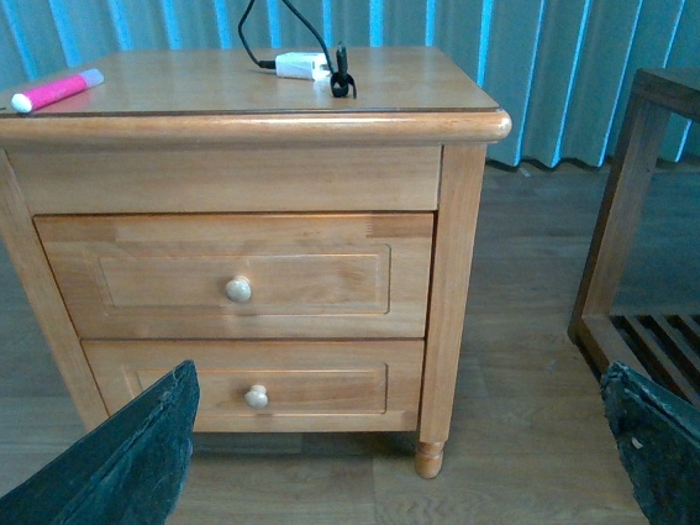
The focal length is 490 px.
depth order the surface at (687, 89) vs the surface at (11, 408) - farther	The surface at (11, 408)
front-most of the surface at (188, 379), the surface at (226, 381)	The surface at (188, 379)
the surface at (512, 324) observed depth	36.5 inches
shallower of the surface at (120, 117) and the surface at (668, 29)	The surface at (120, 117)
distance from the surface at (188, 379) to the surface at (120, 117)	14.6 inches
